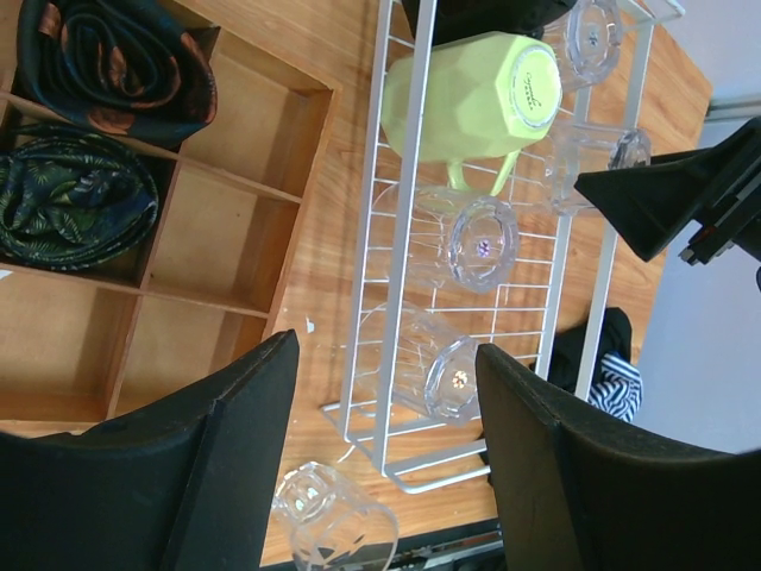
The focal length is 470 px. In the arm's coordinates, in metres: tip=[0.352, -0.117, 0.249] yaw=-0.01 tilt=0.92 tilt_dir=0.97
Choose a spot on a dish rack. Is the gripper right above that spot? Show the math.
Dish rack: pixel (514, 318)
Spot straight below the gripper: (201, 272)
Offset right in the picture ≈ 0.362 m
Offset up in the picture ≈ -0.074 m
Picture right, in the arm's axes = (cos(yaw), sin(yaw)) = (cos(-0.01), sin(-0.01)) = (1.000, -0.010)
Picture up, in the arm's axes = (-sin(yaw), cos(yaw)) = (0.010, 1.000)
Move = offset right × picture right + offset up × picture up = 0.362 × (1.000, -0.010) + (-0.074) × (0.010, 1.000) = (0.361, -0.078) m
Goal = tip + move = (0.352, -0.117) + (0.361, -0.078) = (0.713, -0.195) m
Distance to move = √(0.361² + (-0.078)²) = 0.369 m
Lined up (within 0.02 m)? 0.369 ≥ 0.02, so no
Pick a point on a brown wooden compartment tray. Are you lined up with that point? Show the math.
Brown wooden compartment tray: pixel (99, 342)
Spot straight below the gripper: (201, 272)
Offset right in the picture ≈ -0.067 m
Offset up in the picture ≈ -0.043 m
Picture right, in the arm's axes = (cos(yaw), sin(yaw)) = (cos(-0.01), sin(-0.01)) = (1.000, -0.010)
Picture up, in the arm's axes = (-sin(yaw), cos(yaw)) = (0.010, 1.000)
Move = offset right × picture right + offset up × picture up = -0.067 × (1.000, -0.010) + (-0.043) × (0.010, 1.000) = (-0.067, -0.042) m
Goal = tip + move = (0.352, -0.117) + (-0.067, -0.042) = (0.285, -0.159) m
Distance to move = √((-0.067)² + (-0.042)²) = 0.079 m
Lined up (within 0.02 m)? 0.079 ≥ 0.02, so no
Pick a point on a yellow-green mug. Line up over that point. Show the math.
Yellow-green mug: pixel (495, 94)
Spot straight below the gripper: (201, 272)
Offset right in the picture ≈ 0.131 m
Offset up in the picture ≈ 0.114 m
Picture right, in the arm's axes = (cos(yaw), sin(yaw)) = (cos(-0.01), sin(-0.01)) = (1.000, -0.010)
Picture up, in the arm's axes = (-sin(yaw), cos(yaw)) = (0.010, 1.000)
Move = offset right × picture right + offset up × picture up = 0.131 × (1.000, -0.010) + 0.114 × (0.010, 1.000) = (0.132, 0.113) m
Goal = tip + move = (0.352, -0.117) + (0.132, 0.113) = (0.484, -0.004) m
Distance to move = √(0.132² + 0.113²) = 0.174 m
Lined up to begin with (within 0.02 m)? 0.174 ≥ 0.02, so no
